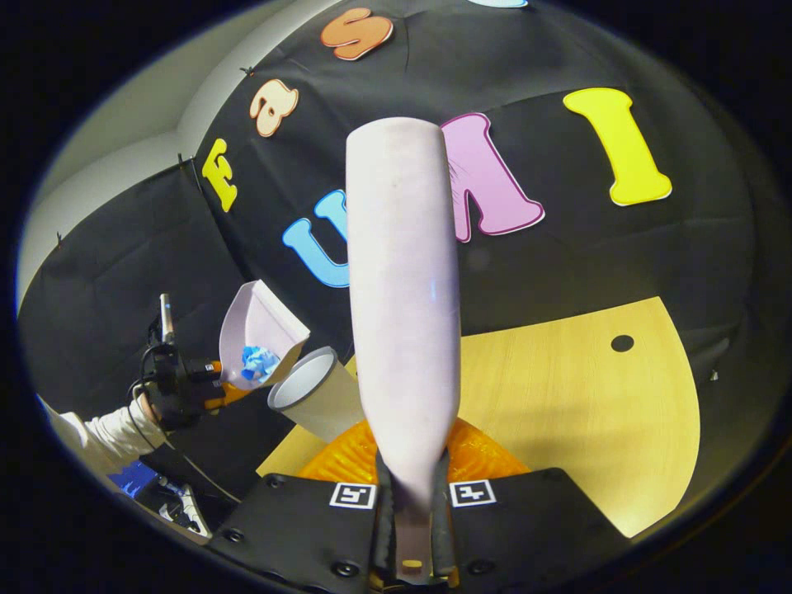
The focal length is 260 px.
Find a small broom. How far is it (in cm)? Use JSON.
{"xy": [403, 298], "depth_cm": 8.1}
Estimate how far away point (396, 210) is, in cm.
7.8
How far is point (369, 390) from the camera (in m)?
0.089
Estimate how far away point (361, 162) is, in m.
0.079
